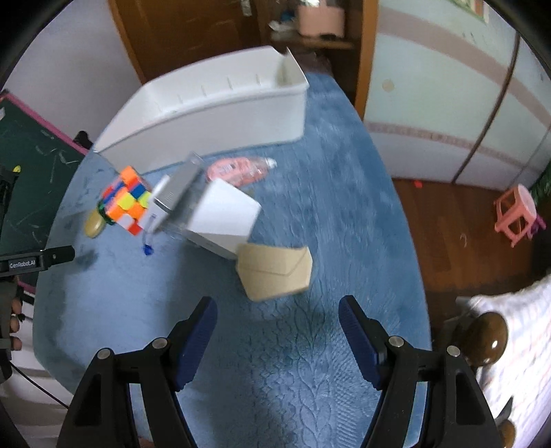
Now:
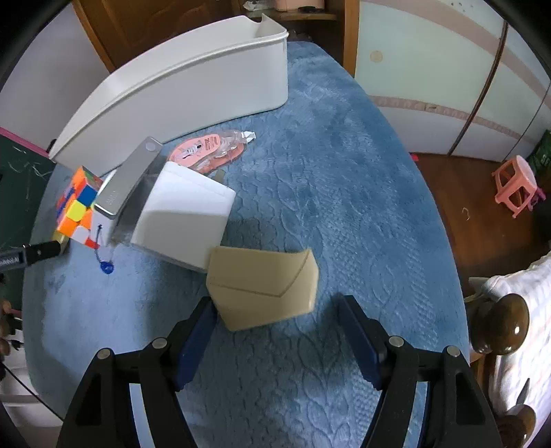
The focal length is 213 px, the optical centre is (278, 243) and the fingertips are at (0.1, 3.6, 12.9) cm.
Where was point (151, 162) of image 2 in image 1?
[194, 173]
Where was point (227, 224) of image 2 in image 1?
[253, 227]
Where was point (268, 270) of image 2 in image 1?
[278, 259]
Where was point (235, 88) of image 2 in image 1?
[263, 124]
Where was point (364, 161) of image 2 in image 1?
[355, 189]
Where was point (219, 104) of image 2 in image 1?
[249, 134]
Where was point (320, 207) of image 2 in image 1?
[318, 221]
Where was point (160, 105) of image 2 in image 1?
[203, 128]
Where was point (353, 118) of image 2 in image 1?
[352, 154]
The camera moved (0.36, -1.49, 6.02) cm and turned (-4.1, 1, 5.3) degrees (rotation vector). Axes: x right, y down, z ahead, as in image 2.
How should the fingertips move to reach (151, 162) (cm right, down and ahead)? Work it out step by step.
Match in image 1: (194, 173)
Lens distortion: too large to triangulate
Depth by eye ≈ 14.3 cm
Right of the camera ≈ -10.5 cm
Down from the camera ≈ -6.7 cm
Offset = (right, down, depth) − fingertips = (-10.5, -6.7, 14.3) − (0.1, 3.6, 12.9) = (-10.6, -10.3, 1.4) cm
Between the fingers? no
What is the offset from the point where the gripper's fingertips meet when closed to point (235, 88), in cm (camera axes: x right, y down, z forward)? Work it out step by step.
Match in image 1: (263, 124)
Lens distortion: too large to triangulate
Depth by eye ≈ 15.0 cm
Right of the camera ≈ -3.9 cm
Down from the camera ≈ -13.8 cm
Offset = (right, down, depth) − fingertips = (-3.9, -13.8, 15.0) − (0.1, 3.6, 12.9) = (-4.0, -17.4, 2.1) cm
Between the fingers? no
